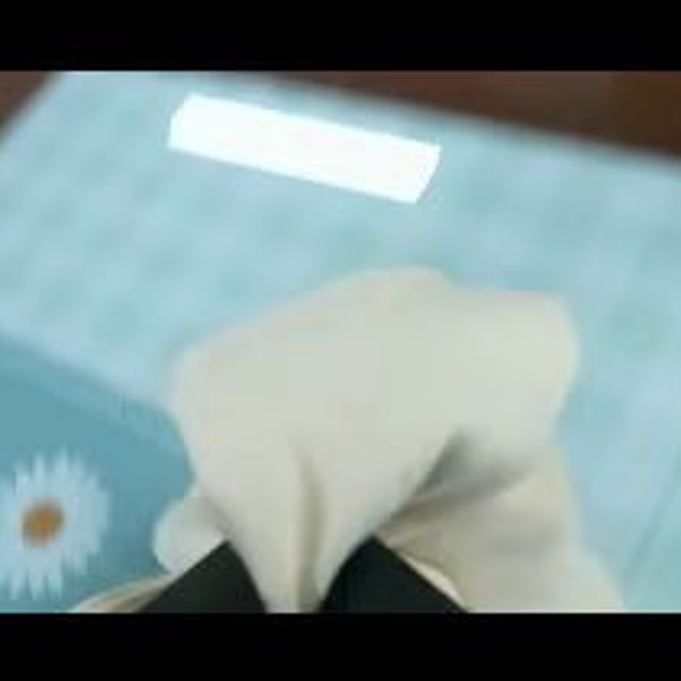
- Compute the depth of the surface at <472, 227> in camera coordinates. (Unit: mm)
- around 606 mm
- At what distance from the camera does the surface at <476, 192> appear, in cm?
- around 62.3 cm
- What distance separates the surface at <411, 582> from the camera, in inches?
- around 5.6 in
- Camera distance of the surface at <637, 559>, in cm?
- around 45.8 cm
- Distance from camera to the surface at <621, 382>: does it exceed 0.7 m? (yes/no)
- no
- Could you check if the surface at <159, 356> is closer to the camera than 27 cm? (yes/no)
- no
